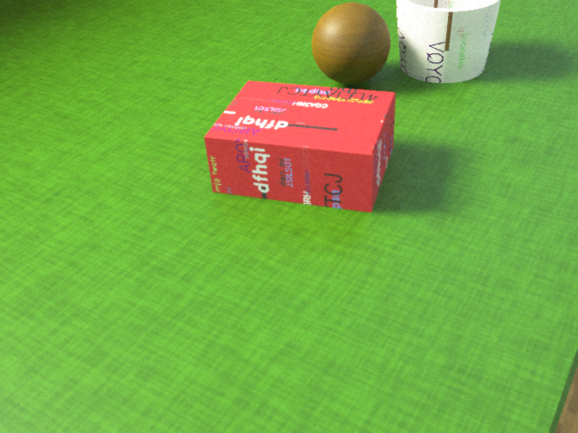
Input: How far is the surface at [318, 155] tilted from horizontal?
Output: 90°
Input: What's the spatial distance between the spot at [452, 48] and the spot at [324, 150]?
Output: 17.1 centimetres
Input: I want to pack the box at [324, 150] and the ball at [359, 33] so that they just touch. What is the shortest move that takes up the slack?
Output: 6.0 centimetres
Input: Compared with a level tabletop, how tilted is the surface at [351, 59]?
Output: 89°
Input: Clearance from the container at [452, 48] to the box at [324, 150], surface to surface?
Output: 9.2 centimetres
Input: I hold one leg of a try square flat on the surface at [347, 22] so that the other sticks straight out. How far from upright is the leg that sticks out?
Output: 37°
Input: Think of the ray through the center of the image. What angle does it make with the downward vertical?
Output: 53°
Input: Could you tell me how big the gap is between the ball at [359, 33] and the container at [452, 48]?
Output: 1.0 centimetres
